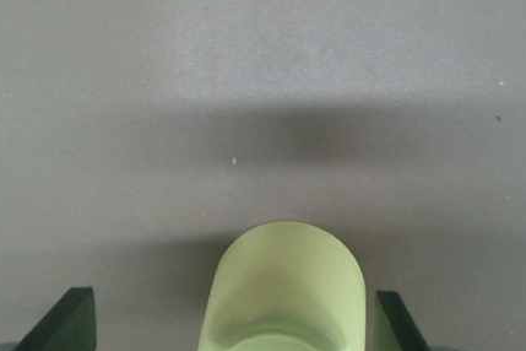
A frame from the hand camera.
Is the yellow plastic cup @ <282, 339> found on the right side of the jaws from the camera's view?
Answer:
yes
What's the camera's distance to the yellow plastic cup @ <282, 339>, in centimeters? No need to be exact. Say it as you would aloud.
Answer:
fifteen centimetres
